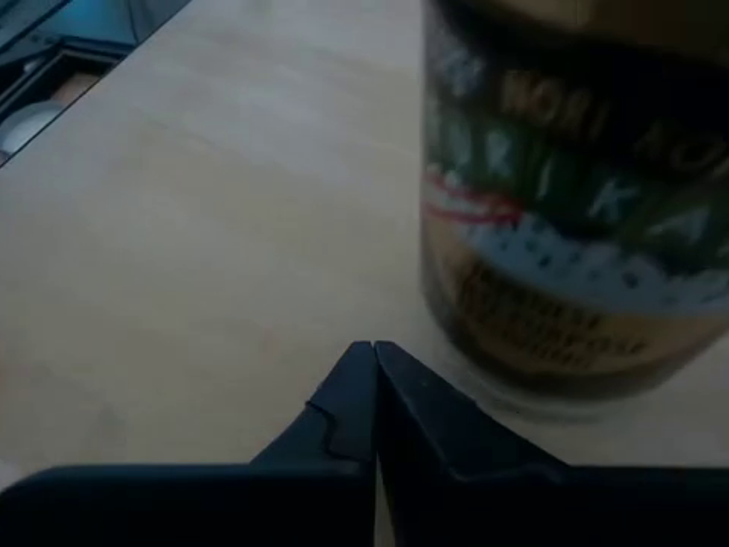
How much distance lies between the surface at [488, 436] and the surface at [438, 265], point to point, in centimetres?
Close to 3.2cm.
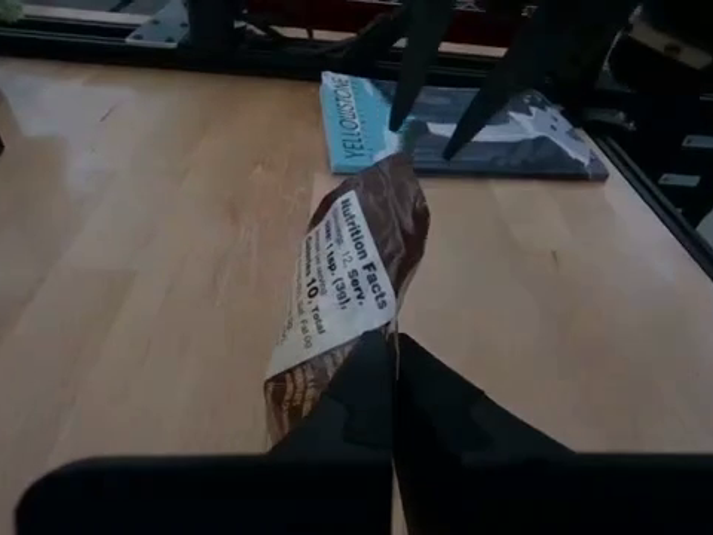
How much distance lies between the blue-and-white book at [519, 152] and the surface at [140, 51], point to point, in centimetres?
Close to 36.4cm.
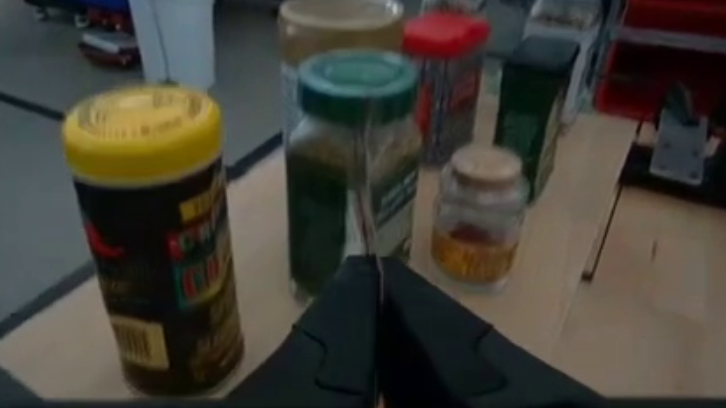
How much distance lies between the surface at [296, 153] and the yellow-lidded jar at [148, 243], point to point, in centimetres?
Close to 7.1cm.
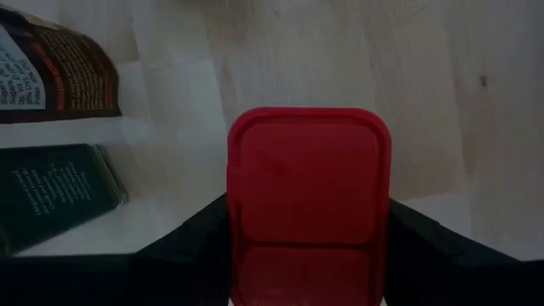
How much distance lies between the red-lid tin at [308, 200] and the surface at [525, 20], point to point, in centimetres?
Close to 16.4cm.
